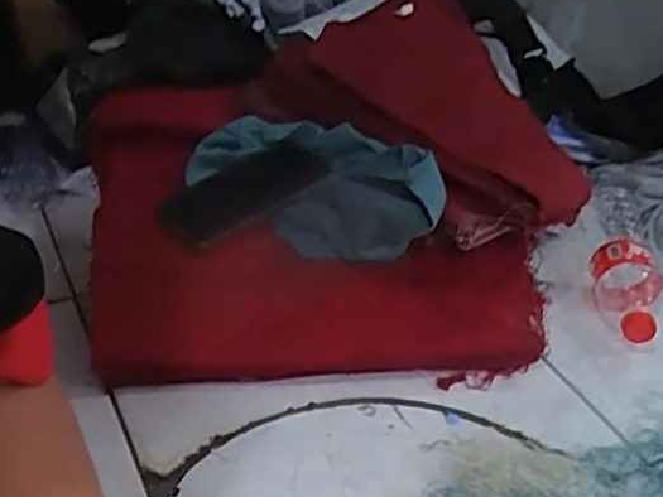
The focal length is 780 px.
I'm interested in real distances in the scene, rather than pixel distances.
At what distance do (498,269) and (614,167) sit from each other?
379mm

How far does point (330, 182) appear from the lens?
0.731 metres

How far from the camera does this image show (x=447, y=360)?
74.0 centimetres

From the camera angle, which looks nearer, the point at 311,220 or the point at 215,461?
the point at 215,461

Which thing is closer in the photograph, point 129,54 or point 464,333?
point 464,333

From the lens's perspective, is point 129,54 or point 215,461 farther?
point 129,54

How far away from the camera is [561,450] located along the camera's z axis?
25.69 inches

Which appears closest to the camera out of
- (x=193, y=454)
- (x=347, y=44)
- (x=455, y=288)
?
(x=193, y=454)

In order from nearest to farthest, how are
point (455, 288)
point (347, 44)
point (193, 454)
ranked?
point (193, 454) < point (455, 288) < point (347, 44)

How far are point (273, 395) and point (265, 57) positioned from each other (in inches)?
19.57

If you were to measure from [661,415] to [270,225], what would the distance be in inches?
15.60

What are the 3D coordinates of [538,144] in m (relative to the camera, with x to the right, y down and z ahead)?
(0.215, -0.108, 0.835)

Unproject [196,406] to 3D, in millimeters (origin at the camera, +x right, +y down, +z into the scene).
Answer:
(-120, 141, 682)

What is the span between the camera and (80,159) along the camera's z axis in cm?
99.5

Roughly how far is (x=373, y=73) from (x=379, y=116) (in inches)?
6.79

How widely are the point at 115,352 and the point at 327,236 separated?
223 mm

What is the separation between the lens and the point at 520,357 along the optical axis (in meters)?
0.736

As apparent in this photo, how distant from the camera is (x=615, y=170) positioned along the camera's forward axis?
103.0 centimetres

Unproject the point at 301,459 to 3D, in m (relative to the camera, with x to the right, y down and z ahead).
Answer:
(-0.026, 0.181, 0.657)

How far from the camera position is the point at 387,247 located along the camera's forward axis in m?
0.703

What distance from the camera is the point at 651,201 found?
0.949m

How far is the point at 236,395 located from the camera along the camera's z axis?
0.700m

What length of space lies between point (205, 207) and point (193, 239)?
0.150ft
